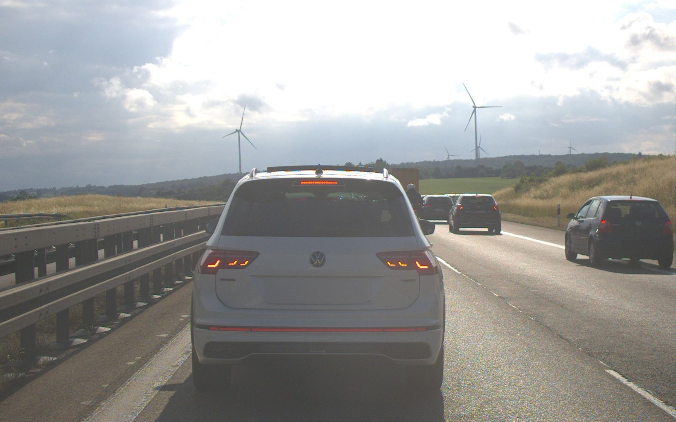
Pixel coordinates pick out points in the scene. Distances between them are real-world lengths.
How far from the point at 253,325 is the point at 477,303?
8381 mm

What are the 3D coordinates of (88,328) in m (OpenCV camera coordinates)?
(-2.94, 1.44, 14.35)

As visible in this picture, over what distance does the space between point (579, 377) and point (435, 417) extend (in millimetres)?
2153

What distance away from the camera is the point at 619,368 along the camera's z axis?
398 inches

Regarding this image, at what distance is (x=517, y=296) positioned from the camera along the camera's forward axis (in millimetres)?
17075

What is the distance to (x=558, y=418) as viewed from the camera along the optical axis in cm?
805

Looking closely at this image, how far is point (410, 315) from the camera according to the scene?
799cm

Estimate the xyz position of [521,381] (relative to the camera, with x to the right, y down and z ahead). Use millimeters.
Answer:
(1479, 1384, 9585)

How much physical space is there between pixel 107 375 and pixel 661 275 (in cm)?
1390

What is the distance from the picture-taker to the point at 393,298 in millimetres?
7975

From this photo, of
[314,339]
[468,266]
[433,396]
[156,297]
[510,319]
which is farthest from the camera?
[468,266]

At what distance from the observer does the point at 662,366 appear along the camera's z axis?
10.3m

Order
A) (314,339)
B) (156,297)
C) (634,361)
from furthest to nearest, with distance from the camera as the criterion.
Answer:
(156,297), (634,361), (314,339)

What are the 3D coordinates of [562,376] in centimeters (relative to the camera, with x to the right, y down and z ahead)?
(183, 137, 976)

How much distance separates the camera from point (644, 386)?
30.6 ft

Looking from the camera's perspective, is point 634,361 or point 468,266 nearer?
point 634,361

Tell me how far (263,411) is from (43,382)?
2637 mm

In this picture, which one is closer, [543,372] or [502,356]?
[543,372]

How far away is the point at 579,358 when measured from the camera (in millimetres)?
10805

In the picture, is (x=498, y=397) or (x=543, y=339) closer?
(x=498, y=397)

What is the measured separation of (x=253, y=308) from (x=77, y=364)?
11.5 feet

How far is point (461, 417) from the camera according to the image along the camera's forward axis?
8.00 metres

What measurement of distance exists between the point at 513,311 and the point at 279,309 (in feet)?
24.4
